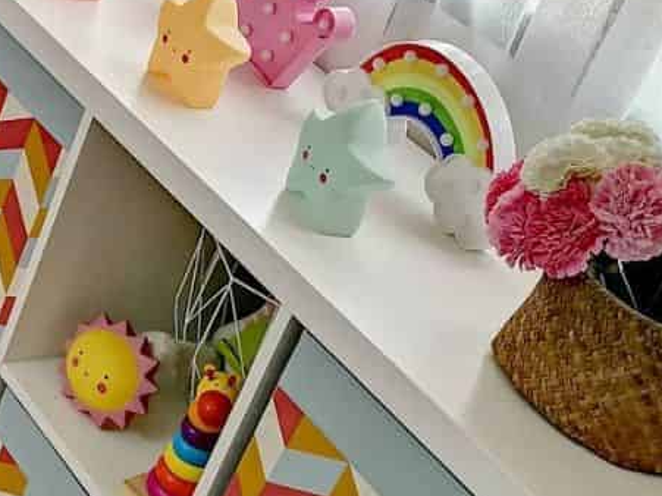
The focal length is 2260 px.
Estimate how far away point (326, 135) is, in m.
2.205
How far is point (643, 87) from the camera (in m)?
2.306
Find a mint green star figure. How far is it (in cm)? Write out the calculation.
Position in the image: (341, 163)
Endpoints: (323, 234), (345, 74)
Span in pixels = sqrt((345 - 323)^2 + (234 - 74)^2) = 162 px
Actual span ≈ 15.8 cm
Depth = focal length * actual span / span in pixels = 2260 * 15.8 / 162 = 220.4 cm
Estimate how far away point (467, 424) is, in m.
1.997
